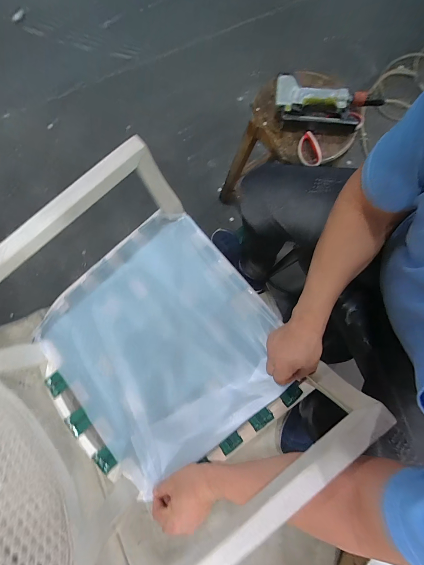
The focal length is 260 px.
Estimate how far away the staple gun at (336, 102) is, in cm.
60.8
